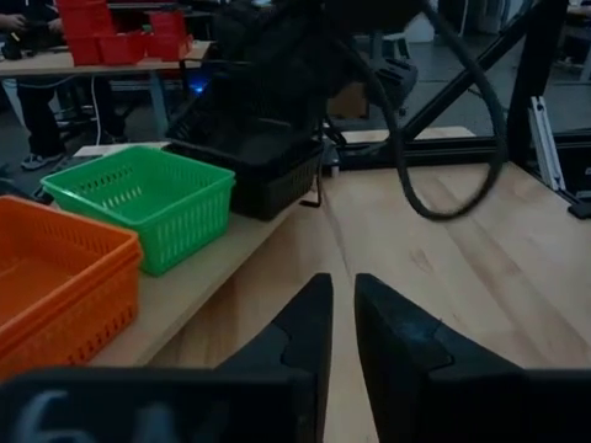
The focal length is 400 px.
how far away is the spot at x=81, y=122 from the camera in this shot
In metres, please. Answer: 3.154
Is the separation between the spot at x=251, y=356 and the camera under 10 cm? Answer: yes
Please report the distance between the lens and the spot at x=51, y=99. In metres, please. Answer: 2.844
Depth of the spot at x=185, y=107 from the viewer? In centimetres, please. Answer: 46.9
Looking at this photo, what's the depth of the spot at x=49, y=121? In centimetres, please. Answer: 287.1
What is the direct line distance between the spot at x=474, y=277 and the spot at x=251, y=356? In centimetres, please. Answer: 39.7
